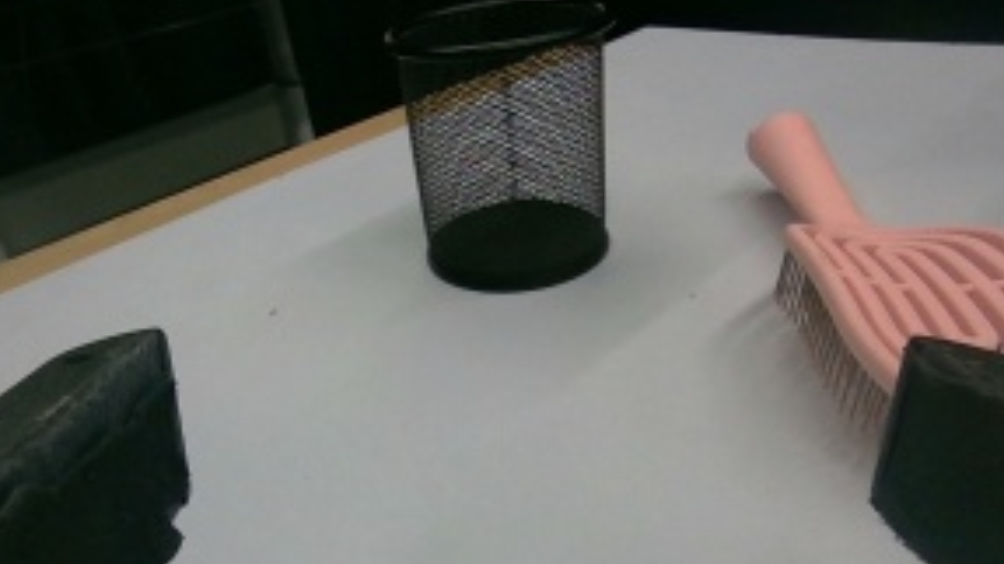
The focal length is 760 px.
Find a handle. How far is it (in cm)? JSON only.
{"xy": [788, 148], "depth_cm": 33.6}
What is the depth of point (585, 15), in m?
0.309
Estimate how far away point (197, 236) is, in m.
0.417
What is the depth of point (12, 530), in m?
0.066
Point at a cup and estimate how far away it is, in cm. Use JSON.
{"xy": [498, 57], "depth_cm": 26.4}
